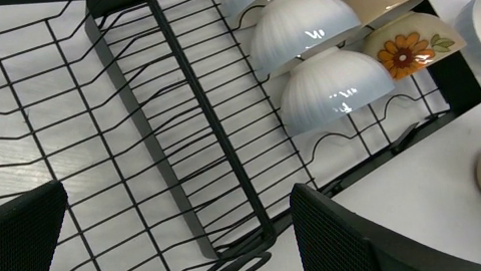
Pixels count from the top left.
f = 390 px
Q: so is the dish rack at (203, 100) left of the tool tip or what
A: No.
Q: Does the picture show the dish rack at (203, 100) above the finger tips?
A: Yes.
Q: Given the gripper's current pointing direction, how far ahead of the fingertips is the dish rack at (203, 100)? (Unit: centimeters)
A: 14.5
